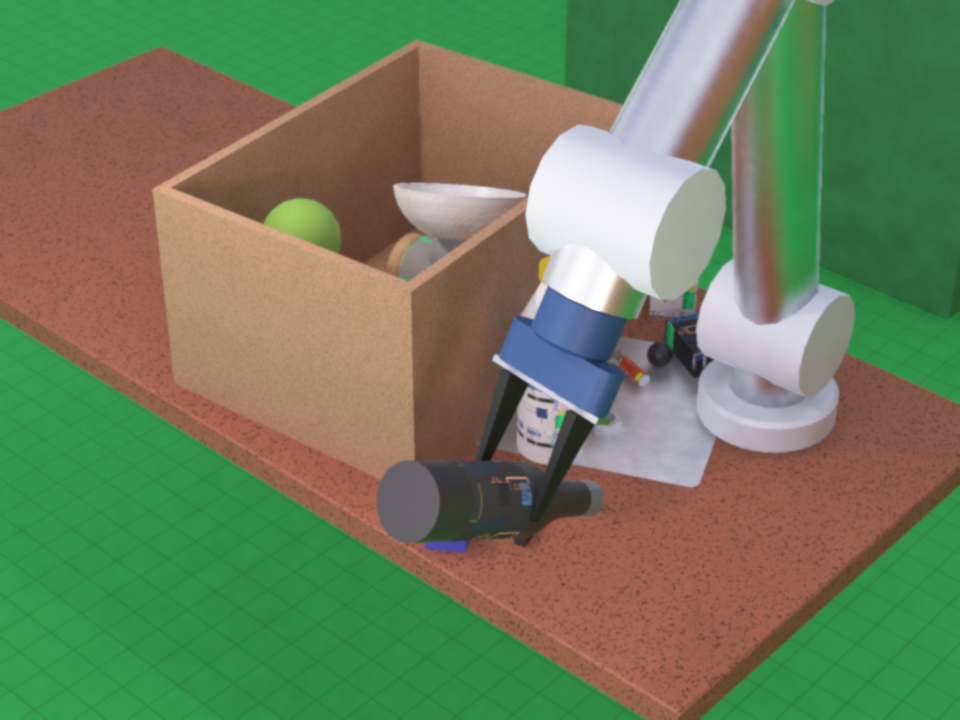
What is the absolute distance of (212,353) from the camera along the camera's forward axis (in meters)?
1.756

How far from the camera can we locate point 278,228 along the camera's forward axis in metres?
1.716

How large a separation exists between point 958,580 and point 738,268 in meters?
1.052

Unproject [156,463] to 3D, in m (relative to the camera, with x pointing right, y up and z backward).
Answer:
(-0.483, -0.155, -2.746)

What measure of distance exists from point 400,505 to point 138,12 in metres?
2.974

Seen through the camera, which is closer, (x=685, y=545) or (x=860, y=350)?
(x=685, y=545)

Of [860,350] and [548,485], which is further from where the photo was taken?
[860,350]

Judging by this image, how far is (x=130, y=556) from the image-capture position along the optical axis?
257.2cm

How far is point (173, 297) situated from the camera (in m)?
1.751

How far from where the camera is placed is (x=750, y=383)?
1.719 m

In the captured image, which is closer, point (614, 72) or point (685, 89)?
point (685, 89)

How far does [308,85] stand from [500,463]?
250.1 centimetres

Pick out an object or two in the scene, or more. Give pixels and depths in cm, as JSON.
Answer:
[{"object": "bowl", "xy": [453, 209], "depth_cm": 173.2}, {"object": "battery", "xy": [630, 368], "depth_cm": 181.8}]

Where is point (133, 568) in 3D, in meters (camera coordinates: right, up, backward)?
(-0.481, -0.289, -2.551)

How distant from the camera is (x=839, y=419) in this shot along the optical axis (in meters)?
1.771

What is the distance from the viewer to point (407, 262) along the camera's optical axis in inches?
74.47

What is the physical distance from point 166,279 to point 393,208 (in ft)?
1.140

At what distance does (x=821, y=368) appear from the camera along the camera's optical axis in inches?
66.95
